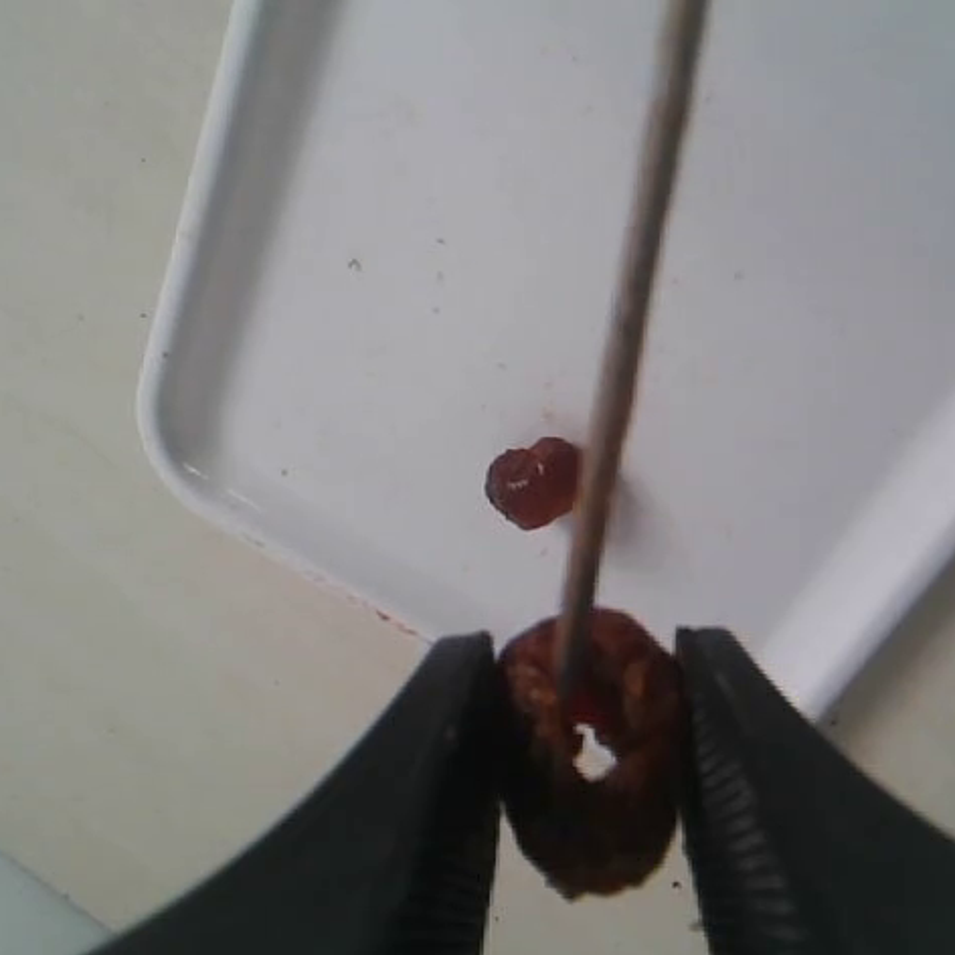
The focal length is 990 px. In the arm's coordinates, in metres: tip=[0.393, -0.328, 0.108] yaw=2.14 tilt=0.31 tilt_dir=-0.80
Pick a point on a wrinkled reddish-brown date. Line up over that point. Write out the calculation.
Wrinkled reddish-brown date: pixel (597, 838)
Going straight down, the gripper lands at: (583, 705)
Error right in the picture ≈ 0.007 m
Error up in the picture ≈ -0.001 m
Picture right, in the arm's axes = (cos(yaw), sin(yaw)) = (cos(2.14), sin(2.14)) = (-0.539, 0.842)
Picture up, in the arm's axes = (-sin(yaw), cos(yaw)) = (-0.842, -0.539)
Move = error right * picture right + error up * picture up = 0.007 * (-0.539, 0.842) + (-0.001) * (-0.842, -0.539) = (-0.003, 0.006) m
New position = tip + move = (0.393, -0.328) + (-0.003, 0.006) = (0.390, -0.322) m
Distance to move = sqrt((-0.003)^2 + 0.006^2) = 0.007 m
Lined up already (within 0.02 m)? 0.007 < 0.02, so yes
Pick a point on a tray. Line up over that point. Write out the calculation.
Tray: pixel (943, 201)
Going straight down, the gripper lands at: (583, 705)
Error right in the picture ≈ 0.037 m
Error up in the picture ≈ 0.041 m
Picture right, in the arm's axes = (cos(yaw), sin(yaw)) = (cos(2.14), sin(2.14)) = (-0.539, 0.842)
Picture up, in the arm's axes = (-sin(yaw), cos(yaw)) = (-0.842, -0.539)
Move = error right * picture right + error up * picture up = 0.037 * (-0.539, 0.842) + 0.041 * (-0.842, -0.539) = (-0.054, 0.009) m
New position = tip + move = (0.393, -0.328) + (-0.054, 0.009) = (0.339, -0.319) m
Distance to move = sqrt((-0.054)^2 + 0.009^2) = 0.055 m
Lined up already (within 0.02 m)? 0.055 >= 0.02, so no
